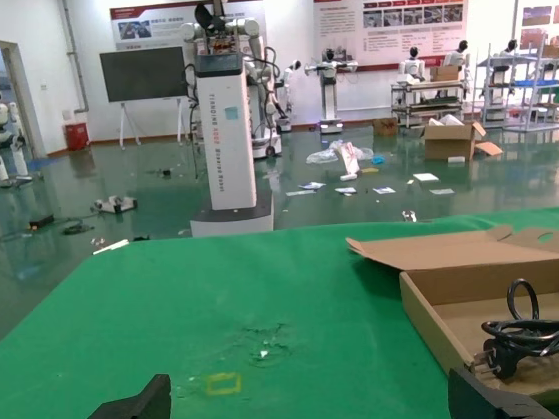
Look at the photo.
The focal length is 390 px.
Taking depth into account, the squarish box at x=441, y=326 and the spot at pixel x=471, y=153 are 4.3 meters apart.
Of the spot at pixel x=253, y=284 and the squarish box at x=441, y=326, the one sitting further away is the spot at pixel x=253, y=284.
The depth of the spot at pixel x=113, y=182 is 4.5 meters.
